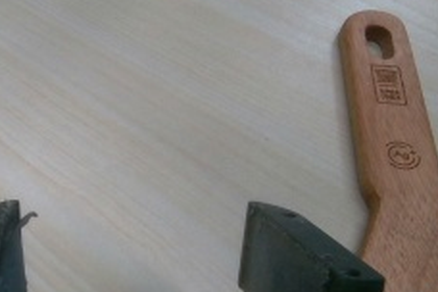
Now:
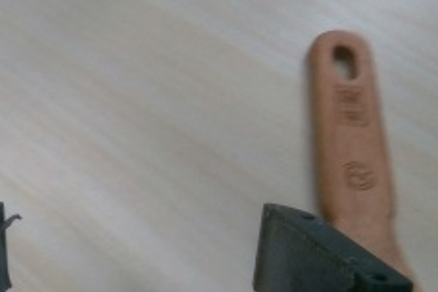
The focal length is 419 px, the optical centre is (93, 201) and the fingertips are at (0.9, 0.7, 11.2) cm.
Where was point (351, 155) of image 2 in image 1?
[392, 134]
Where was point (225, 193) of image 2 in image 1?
[259, 176]
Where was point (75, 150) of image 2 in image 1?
[102, 137]
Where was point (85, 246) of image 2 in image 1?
[116, 233]
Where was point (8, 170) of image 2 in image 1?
[33, 157]
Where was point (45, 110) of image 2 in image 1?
[68, 97]
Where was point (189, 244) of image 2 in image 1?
[224, 230]
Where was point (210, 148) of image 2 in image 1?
[241, 132]
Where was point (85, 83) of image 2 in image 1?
[109, 70]
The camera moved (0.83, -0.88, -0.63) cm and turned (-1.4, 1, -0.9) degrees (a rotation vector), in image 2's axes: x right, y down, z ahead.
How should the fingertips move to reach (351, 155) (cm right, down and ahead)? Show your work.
Match in image 1: (392, 134)
Lens distortion: small
Corrected for the turn = (392, 134) rotated by (1.4, -1, 0.9) degrees = (383, 129)
Shift in x = 383 - 351 = 32 px
Pixels from centre = 383 - 93 = 290 px
Depth = (focal length · move right - pixels from centre · move ahead) / shift = (419 · 0.83 - 290 · (-0.63)) / 32 = (347.77 - (-182.7)) / 32 = 530.47 / 32 = 16.6 cm
Right of the camera = (x - centre x) · depth / focal length = (351 - 93) · 16.6 / 419 = 10.2 cm
Down from the camera = (y - centre y) · depth / focal length = (155 - 201) · 16.6 / 419 = -1.8 cm
From the fingertips = (right, down, depth) - fingertips = (10.2, -1.8, 16.6) - (0.9, 0.7, 11.2) = (9.3, -2.5, 5.4) cm
Would the fingertips close on that exact spot? no
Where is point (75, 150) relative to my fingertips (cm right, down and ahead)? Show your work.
Match in image 1: (102, 137)
Lens distortion: small
Corrected for the turn = (102, 137) rotated by (1.4, -1, 0.9) degrees = (96, 127)
Shift in y = 127 - 150 = -23 px
Pixels from centre = 127 - 201 = -74 px
Depth = (focal length · move down - pixels from centre · move ahead) / shift = (419 · (-0.88) - (-74) · (-0.63)) / (-23) = (-368.72 - 46.62) / (-23) = -415.34 / (-23) = 18.1 cm
Right of the camera = (x - centre x) · depth / focal length = (75 - 93) · 18.1 / 419 = -0.8 cm
Down from the camera = (y - centre y) · depth / focal length = (150 - 201) · 18.1 / 419 = -2.2 cm
From the fingertips = (right, down, depth) - fingertips = (-0.8, -2.2, 18.1) - (0.9, 0.7, 11.2) = (-1.7, -2.9, 6.9) cm
Would the fingertips close on that exact spot? no
